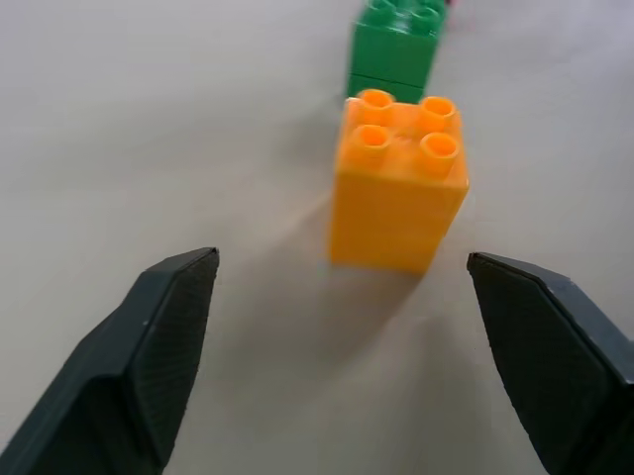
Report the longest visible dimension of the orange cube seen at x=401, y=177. 4.7 centimetres.
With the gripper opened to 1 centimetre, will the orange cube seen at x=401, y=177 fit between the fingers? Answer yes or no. No.
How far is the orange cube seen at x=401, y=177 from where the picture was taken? 9.1 centimetres.
